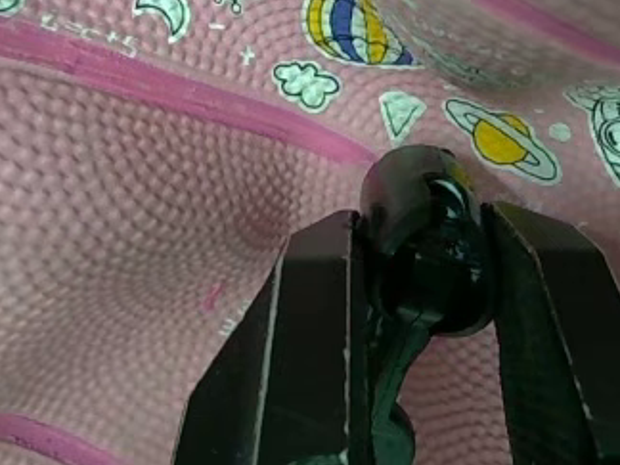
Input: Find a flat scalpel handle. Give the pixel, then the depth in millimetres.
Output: Not visible.
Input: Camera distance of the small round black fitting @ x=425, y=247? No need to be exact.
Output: 88 millimeters.
